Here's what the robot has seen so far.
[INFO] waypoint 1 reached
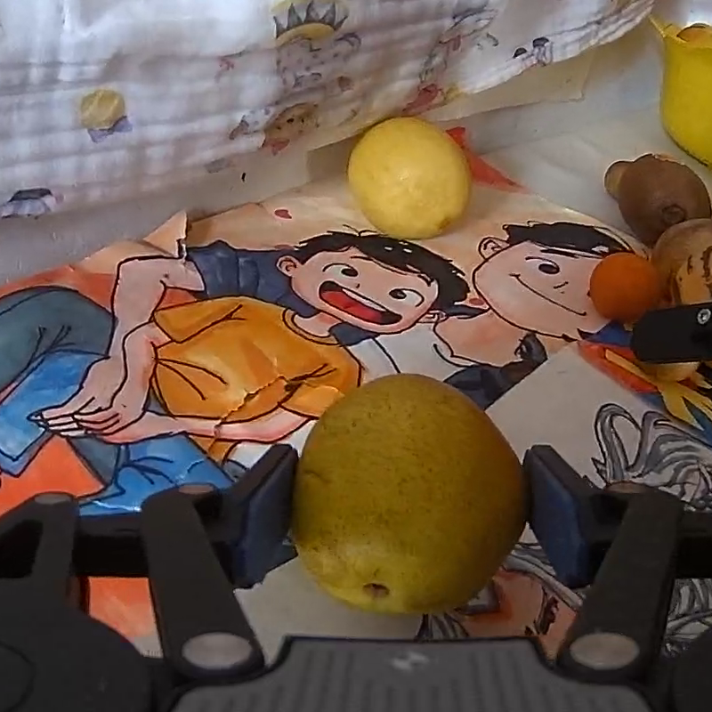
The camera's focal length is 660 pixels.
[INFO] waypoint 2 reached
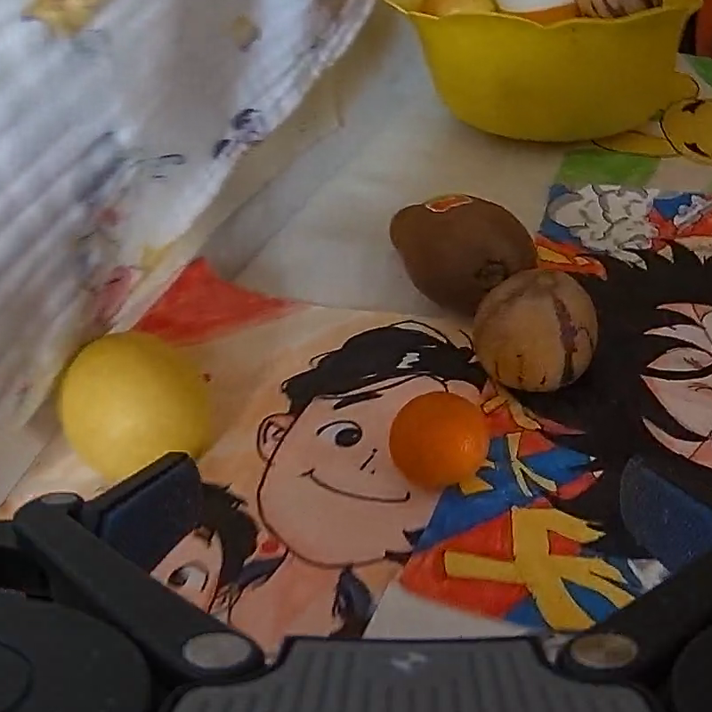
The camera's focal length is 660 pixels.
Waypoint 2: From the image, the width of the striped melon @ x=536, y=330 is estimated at 5 cm.
